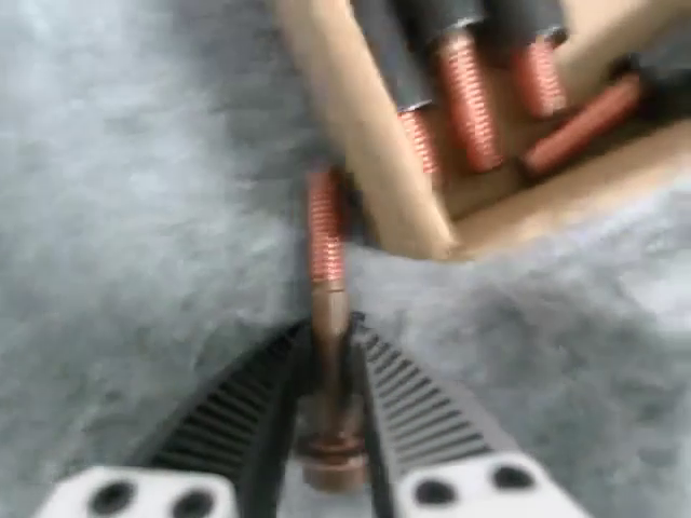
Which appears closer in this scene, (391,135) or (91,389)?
(391,135)

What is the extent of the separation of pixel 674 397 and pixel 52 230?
0.533 ft

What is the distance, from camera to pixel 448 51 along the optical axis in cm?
11.2

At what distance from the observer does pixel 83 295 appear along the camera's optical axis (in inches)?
4.74

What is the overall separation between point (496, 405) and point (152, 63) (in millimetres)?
122

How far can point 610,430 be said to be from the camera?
0.124 metres

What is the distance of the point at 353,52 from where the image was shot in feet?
0.295

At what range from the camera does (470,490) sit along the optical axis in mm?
74

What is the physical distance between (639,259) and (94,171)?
0.139 m

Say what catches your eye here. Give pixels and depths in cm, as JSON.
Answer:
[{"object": "copper bolt", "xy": [325, 281], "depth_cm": 11.8}]

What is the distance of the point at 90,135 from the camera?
4.79 inches

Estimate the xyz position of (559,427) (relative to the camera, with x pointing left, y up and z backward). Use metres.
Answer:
(-0.054, -0.043, -0.124)

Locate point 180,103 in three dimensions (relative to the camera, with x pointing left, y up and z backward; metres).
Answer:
(0.041, 0.039, -0.122)

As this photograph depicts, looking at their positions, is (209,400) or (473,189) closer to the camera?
(209,400)

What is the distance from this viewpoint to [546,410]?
0.124 meters

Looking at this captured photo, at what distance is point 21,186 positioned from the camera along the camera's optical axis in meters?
0.121

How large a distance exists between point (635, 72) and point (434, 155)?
0.052 meters

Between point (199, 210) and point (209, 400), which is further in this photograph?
point (199, 210)
